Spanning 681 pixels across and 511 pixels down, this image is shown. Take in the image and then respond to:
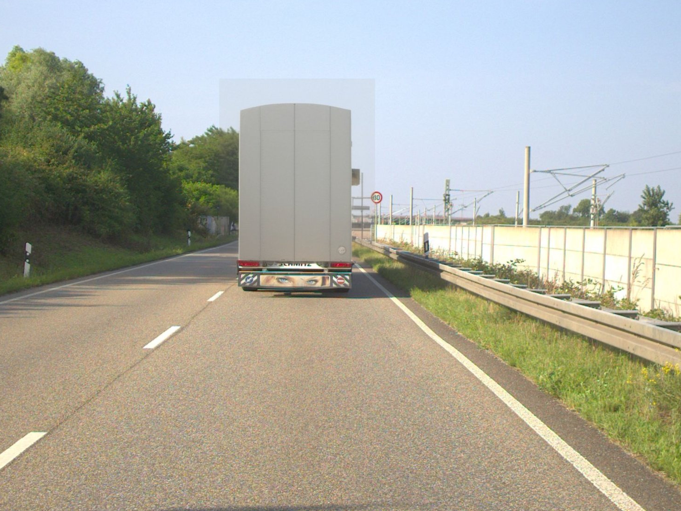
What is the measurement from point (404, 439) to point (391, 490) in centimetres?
221

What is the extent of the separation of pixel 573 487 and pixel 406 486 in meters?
1.00

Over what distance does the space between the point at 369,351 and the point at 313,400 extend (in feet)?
18.0

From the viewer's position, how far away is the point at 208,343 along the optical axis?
20137 millimetres

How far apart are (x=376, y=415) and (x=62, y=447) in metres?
3.01

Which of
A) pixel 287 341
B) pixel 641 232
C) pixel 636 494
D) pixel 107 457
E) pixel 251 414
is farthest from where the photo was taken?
pixel 641 232

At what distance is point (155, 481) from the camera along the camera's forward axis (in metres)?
9.58

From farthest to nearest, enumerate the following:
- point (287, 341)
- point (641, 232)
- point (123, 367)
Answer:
point (641, 232)
point (287, 341)
point (123, 367)

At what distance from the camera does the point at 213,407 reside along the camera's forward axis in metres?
13.4

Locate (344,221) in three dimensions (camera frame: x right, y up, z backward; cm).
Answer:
(7, 67, -3182)

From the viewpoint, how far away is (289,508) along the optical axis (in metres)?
8.66

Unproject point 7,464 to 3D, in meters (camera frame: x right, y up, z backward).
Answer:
(-2.12, -1.32, -10.09)

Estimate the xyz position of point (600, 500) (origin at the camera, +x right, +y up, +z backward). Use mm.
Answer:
(1501, -1401, -9197)

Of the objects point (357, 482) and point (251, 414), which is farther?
point (251, 414)

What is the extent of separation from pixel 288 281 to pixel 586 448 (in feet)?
68.6

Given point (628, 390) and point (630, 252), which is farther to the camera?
point (630, 252)

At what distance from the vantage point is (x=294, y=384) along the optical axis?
599 inches

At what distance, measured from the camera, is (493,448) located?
1116cm

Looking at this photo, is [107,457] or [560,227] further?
[560,227]

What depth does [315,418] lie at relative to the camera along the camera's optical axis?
12735 mm

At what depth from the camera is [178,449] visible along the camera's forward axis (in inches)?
427

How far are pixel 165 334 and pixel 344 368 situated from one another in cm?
537

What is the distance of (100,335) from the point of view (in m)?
21.6
